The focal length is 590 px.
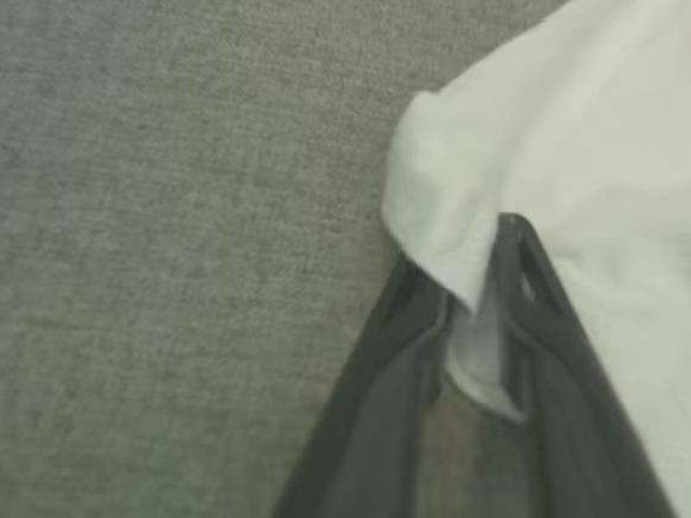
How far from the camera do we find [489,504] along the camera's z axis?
0.087 m

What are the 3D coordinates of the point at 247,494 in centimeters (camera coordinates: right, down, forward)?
(-1.3, 3.2, 8.7)

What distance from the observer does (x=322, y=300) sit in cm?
9.7

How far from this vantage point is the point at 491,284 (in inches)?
3.47

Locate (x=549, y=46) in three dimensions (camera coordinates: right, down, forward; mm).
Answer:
(43, -46, 116)

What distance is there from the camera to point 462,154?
0.100 m

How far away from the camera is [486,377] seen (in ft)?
0.296

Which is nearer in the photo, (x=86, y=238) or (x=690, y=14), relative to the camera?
(x=86, y=238)

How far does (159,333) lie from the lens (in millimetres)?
96

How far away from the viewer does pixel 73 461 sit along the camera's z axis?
0.089m

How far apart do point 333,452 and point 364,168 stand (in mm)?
56

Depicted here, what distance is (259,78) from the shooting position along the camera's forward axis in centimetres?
11.4

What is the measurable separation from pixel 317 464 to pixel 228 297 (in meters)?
0.040

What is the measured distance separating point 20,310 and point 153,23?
0.059 meters

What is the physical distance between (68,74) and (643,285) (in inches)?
4.33

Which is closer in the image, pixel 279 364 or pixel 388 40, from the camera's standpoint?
pixel 279 364

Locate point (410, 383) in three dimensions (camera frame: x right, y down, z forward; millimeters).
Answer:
(8, 15, 72)

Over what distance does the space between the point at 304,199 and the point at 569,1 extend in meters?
0.078

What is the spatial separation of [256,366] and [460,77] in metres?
0.067

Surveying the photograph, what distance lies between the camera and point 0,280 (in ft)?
0.324

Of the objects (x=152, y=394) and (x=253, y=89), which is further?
(x=253, y=89)
